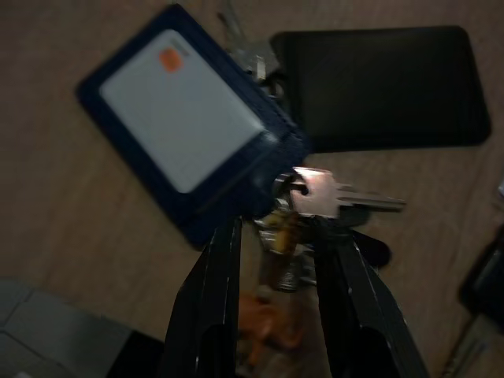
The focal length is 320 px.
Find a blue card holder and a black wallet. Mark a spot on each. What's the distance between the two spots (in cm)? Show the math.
Blue card holder: at (184, 127), depth ≈ 15.1 cm
Black wallet: at (379, 86), depth ≈ 16.2 cm
Gap across the image ≈ 9.9 cm
Depth gap = 16.2 - 15.1 = 1.1 cm
Total distance = sqrt(gap across the image^2 + depth gap^2) = sqrt(9.9^2 + 1.1^2) = 10.0 cm
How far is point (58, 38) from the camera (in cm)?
17.3
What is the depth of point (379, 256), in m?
0.145
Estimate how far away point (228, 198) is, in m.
0.145
